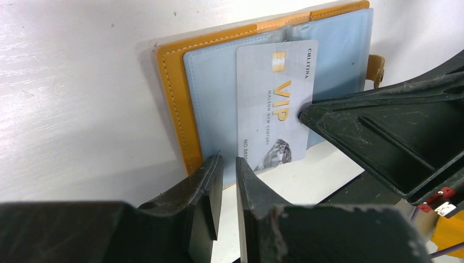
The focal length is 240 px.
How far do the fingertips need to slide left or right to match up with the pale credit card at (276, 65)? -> right 2.9 centimeters
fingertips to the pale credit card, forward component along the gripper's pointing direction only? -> 4.1 centimeters
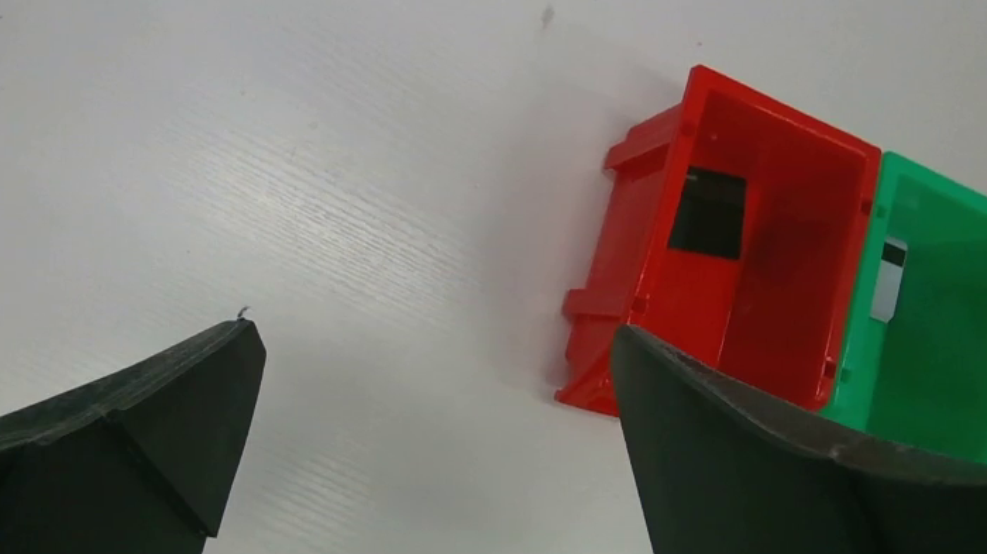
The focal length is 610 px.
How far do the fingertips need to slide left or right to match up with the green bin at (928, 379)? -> right 29.5 centimeters
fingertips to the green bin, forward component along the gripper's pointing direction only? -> 10.2 centimeters
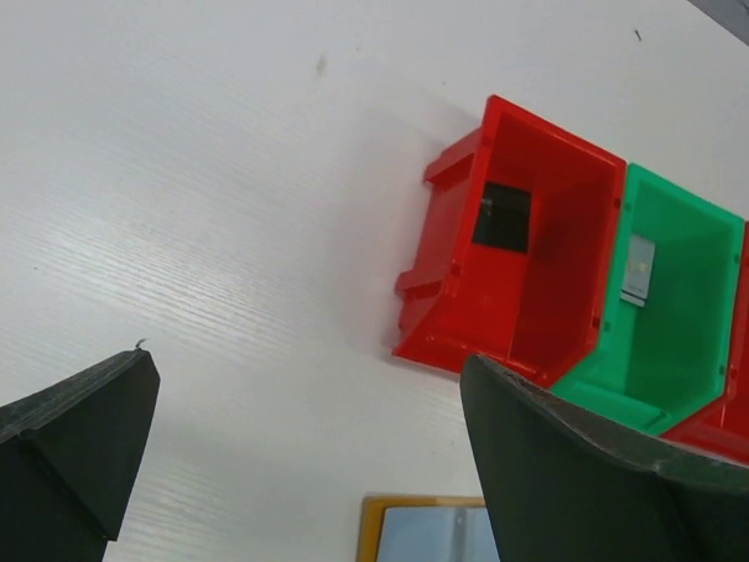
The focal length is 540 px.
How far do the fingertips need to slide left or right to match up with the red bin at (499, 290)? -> right 14.4 centimeters
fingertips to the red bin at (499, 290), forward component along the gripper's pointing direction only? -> 19.8 centimeters
